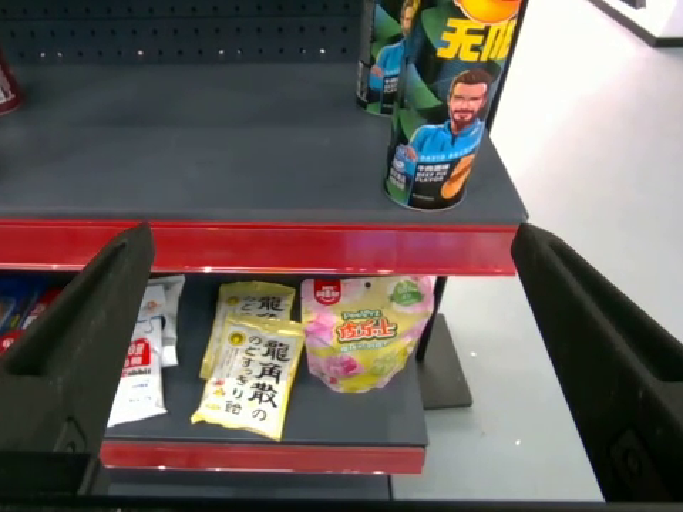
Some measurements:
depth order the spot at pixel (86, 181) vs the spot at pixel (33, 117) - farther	spot at pixel (33, 117)
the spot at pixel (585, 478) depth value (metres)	1.261
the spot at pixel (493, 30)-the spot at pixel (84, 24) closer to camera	spot at pixel (493, 30)
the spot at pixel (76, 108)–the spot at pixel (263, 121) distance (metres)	0.203
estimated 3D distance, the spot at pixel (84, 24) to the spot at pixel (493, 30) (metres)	0.468
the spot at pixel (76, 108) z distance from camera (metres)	0.458
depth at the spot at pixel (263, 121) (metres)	0.457
